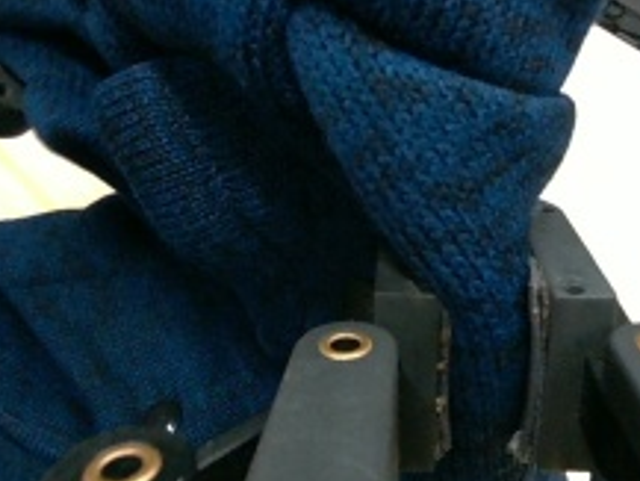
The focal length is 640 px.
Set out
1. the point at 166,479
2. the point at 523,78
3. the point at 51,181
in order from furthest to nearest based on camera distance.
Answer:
the point at 51,181 > the point at 523,78 > the point at 166,479

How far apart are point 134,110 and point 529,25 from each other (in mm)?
60

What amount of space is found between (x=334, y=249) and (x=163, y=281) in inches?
4.44

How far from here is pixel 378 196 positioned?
82mm

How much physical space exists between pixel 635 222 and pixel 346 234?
24.9cm

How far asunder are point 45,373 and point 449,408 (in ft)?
0.468

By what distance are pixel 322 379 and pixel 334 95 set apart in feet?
0.113

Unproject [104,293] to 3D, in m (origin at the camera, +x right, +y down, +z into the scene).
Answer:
(-0.065, 0.016, 0.211)

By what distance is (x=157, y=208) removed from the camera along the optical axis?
126 millimetres

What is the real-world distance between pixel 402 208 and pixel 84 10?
8.3 cm

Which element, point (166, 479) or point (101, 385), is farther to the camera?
point (101, 385)

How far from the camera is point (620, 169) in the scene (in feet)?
1.093

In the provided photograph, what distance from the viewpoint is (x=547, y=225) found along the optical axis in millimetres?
102

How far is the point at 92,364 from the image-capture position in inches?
7.70

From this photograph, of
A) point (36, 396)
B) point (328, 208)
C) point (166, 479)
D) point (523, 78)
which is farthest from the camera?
point (36, 396)

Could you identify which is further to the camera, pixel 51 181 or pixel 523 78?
pixel 51 181

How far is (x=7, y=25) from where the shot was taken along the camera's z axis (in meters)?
0.147

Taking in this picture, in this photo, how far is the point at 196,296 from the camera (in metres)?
0.207

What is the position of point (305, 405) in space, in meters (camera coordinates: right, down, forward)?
(-0.001, 0.016, 0.066)

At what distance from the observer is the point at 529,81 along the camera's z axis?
0.082 m

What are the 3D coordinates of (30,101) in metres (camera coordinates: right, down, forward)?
(-0.064, -0.031, 0.152)

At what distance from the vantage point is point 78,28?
0.408 feet

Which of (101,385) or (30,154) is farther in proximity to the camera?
(30,154)
